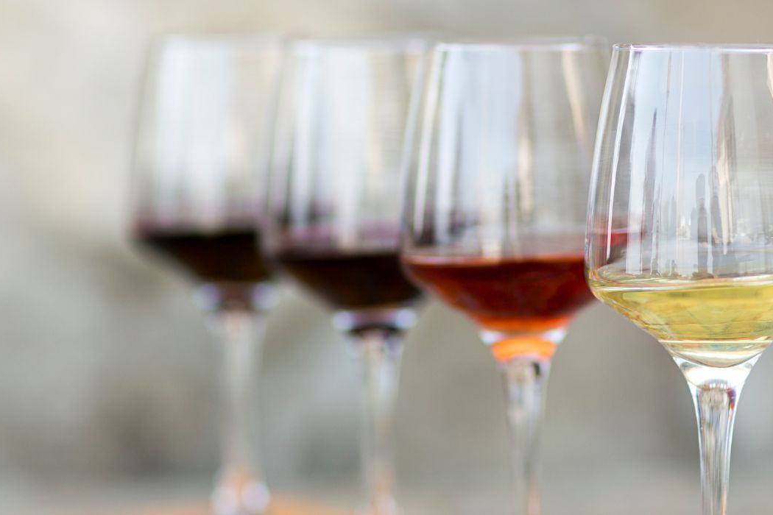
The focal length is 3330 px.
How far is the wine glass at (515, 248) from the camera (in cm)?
132.3
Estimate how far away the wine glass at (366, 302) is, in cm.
146.4
